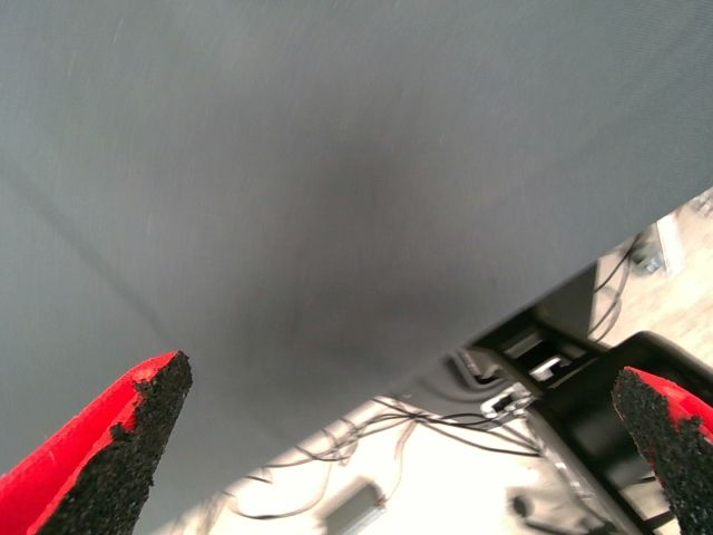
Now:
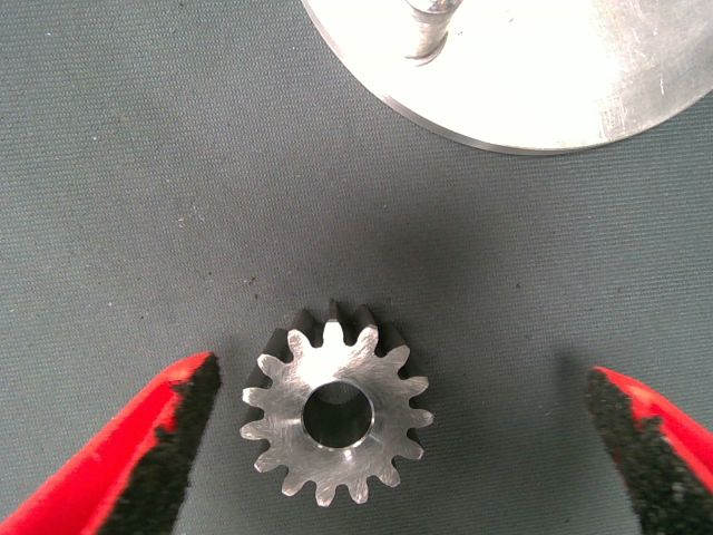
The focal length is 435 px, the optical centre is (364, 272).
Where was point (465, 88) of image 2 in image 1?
out of view
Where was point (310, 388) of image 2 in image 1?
out of view
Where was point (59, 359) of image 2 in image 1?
out of view
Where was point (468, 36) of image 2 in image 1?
out of view
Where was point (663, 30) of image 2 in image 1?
out of view
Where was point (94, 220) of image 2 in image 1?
out of view
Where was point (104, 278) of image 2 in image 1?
out of view
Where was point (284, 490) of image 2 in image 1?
out of view
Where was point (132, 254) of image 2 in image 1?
out of view
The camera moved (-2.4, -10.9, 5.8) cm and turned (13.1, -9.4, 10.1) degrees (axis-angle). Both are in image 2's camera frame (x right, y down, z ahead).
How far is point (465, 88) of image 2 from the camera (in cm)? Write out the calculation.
In image 1: out of view, so can't triangulate
Estimated depth ≈ 10.6 cm
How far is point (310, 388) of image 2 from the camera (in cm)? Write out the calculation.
In image 1: out of view, so can't triangulate
Estimated depth ≈ 9.1 cm
